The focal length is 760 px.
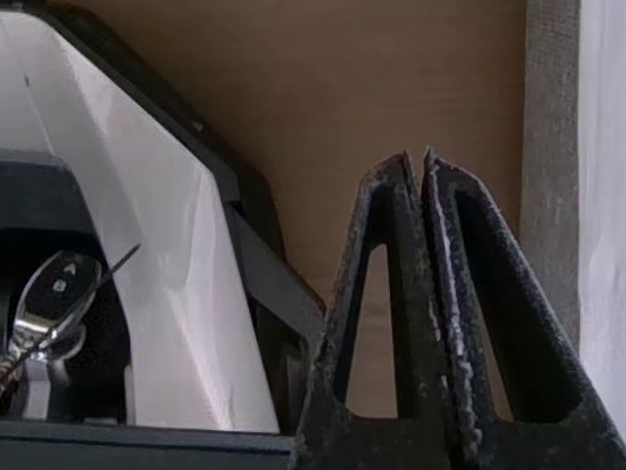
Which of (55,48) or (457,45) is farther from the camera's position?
(457,45)

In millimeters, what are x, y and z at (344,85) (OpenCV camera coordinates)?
(30, -145, 726)

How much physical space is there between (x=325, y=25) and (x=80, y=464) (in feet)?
1.744

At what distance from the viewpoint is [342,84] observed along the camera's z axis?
0.726 meters

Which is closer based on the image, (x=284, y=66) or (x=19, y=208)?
(x=19, y=208)

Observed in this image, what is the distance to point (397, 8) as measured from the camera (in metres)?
0.691

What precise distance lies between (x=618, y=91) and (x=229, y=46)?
0.444 meters

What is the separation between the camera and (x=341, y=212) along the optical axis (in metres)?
0.782

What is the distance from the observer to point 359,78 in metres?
0.721

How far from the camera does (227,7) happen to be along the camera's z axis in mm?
705

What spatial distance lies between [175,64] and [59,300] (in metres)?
0.280

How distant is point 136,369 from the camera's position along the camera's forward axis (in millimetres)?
571

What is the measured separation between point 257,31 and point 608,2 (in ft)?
1.393

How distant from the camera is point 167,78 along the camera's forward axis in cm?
73.9

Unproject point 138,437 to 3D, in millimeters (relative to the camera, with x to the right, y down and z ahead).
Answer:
(-59, 68, 260)

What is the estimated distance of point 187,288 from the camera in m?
0.549

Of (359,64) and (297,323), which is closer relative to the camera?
(297,323)

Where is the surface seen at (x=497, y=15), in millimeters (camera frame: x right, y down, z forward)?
(170, -202, 684)

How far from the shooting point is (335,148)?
0.754 meters

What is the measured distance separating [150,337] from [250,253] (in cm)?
9.5

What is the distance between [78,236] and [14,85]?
120 mm
